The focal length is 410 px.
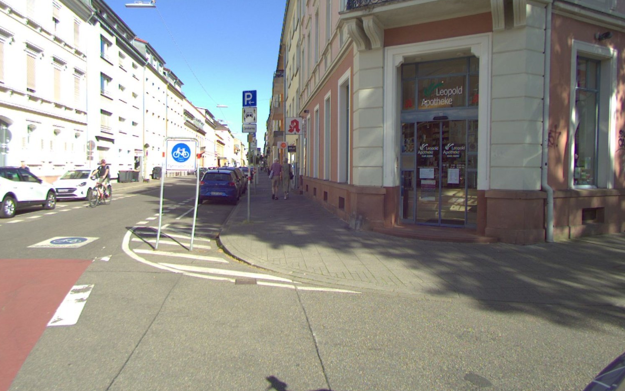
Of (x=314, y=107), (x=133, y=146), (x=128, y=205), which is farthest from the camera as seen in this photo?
(x=133, y=146)

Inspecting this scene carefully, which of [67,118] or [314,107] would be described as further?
[67,118]

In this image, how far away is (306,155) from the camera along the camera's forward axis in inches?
782

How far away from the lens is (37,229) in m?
9.47

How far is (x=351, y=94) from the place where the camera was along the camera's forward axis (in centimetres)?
1010

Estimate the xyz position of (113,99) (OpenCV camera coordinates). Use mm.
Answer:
(-16399, -7584, 32259)

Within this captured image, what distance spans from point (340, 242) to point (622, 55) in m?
7.07

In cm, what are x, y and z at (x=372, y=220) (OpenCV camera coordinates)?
(124, 51, 885)

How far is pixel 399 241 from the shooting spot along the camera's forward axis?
7723mm

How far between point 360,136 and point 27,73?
2080 centimetres

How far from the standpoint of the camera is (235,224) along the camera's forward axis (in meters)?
10.4

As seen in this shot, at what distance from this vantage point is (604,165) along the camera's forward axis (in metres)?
9.19

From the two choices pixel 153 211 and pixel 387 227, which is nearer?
pixel 387 227

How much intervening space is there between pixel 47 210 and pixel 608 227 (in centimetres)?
1592

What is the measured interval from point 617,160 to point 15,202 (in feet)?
52.2

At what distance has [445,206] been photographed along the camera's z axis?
11289 millimetres

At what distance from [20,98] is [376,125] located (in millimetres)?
20354

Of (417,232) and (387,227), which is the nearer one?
(417,232)

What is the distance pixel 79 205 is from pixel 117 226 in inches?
251

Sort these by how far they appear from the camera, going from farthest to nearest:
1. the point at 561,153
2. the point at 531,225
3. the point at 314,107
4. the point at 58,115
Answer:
the point at 58,115
the point at 314,107
the point at 561,153
the point at 531,225

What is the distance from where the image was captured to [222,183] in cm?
1711

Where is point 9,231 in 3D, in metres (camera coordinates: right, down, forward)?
(-7.13, 0.83, 9.14)

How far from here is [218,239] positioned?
354 inches
